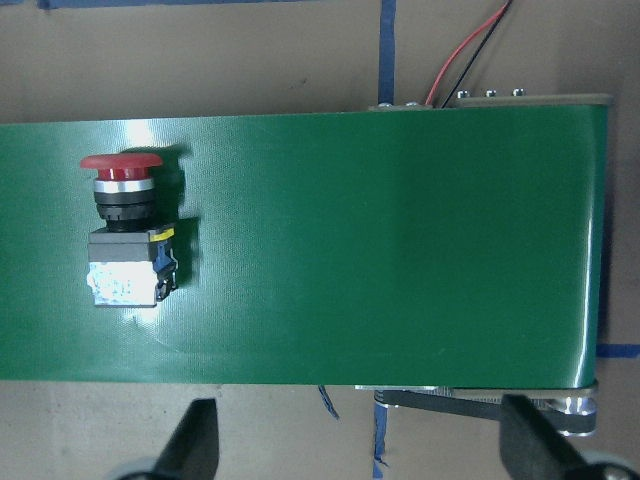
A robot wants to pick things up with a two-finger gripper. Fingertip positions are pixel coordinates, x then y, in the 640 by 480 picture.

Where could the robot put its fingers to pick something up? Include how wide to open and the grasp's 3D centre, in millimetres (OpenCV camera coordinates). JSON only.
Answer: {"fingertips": [[85, 233], [189, 227]], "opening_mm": 60, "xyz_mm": [-103, -5, 258]}

